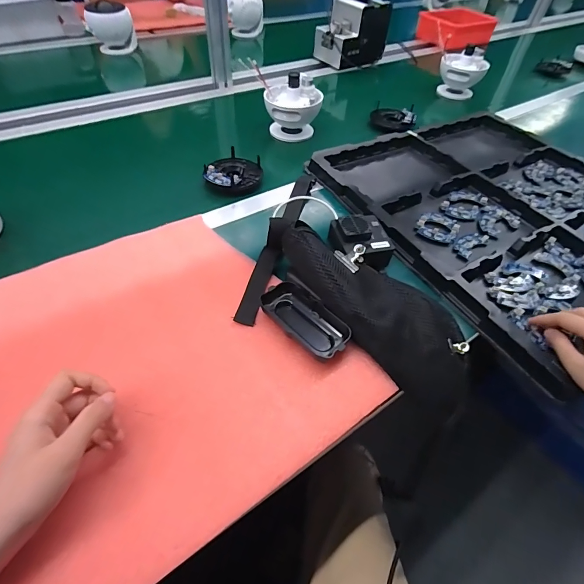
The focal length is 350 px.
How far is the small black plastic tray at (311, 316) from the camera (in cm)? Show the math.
Edge pixels: (270, 288), (341, 351)
Real span ≈ 11.0 cm
Apparent span = sqrt((341 - 270)^2 + (351 - 288)^2) = 95 px
Depth = focal length * real span / apparent span = 350 * 11.0 / 95 = 40.5 cm
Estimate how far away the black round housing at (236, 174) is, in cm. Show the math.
Edge pixels: (202, 172), (263, 172)
Real span ≈ 10.5 cm
Apparent span = 263 - 202 = 61 px
Depth = focal length * real span / apparent span = 350 * 10.5 / 61 = 60.2 cm
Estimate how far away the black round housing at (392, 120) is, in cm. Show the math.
Edge pixels: (369, 117), (416, 119)
Real span ≈ 10.8 cm
Apparent span = sqrt((416 - 369)^2 + (119 - 117)^2) = 47 px
Depth = focal length * real span / apparent span = 350 * 10.8 / 47 = 80.4 cm
